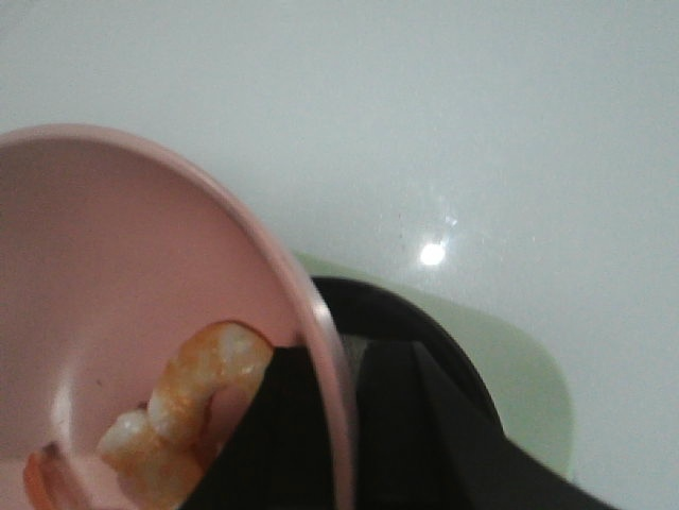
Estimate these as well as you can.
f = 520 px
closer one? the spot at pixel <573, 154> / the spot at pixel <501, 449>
spot at pixel <501, 449>

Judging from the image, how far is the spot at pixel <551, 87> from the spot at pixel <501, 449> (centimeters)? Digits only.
33.1

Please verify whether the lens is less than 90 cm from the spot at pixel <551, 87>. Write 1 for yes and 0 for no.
1

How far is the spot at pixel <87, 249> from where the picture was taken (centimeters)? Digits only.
14.2

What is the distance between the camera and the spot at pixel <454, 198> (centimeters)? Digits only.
33.0

